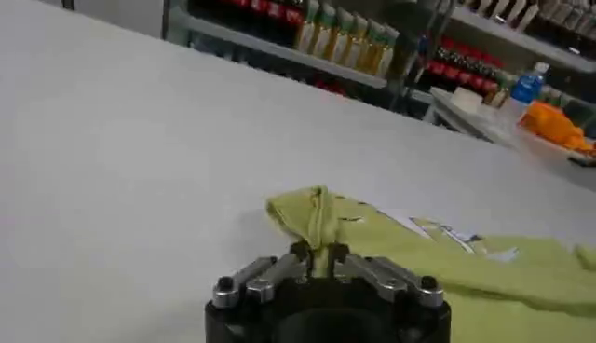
I'm trying to tell which is farther from the camera, pixel x=182, y=176 or pixel x=242, y=30.
pixel x=242, y=30

What's the camera's distance to pixel x=28, y=24?
roughly 399 mm

Next: pixel x=61, y=111 or pixel x=47, y=319, which is closer to the camera?
pixel x=47, y=319

Looking at this photo, what's the depth of pixel x=545, y=158?
roughly 639 mm

